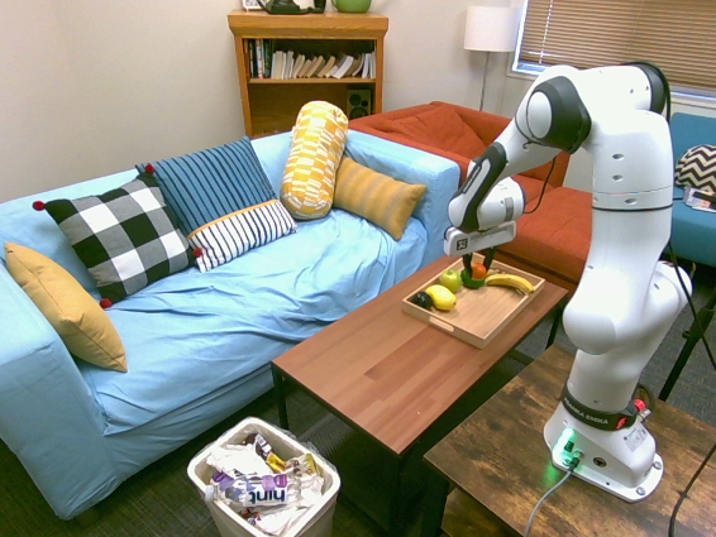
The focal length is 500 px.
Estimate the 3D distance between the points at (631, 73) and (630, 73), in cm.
0.2
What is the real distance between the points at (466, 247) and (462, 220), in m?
0.20
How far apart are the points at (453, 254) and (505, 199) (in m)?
0.23
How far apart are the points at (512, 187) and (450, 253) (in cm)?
24.3
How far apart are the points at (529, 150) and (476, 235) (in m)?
0.38
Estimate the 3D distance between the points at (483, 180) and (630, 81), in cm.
32.9
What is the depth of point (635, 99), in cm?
75.0
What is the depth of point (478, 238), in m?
1.31
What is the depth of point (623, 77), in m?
0.74
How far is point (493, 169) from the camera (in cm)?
99.0
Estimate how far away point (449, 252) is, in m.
1.31
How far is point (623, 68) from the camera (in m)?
0.75
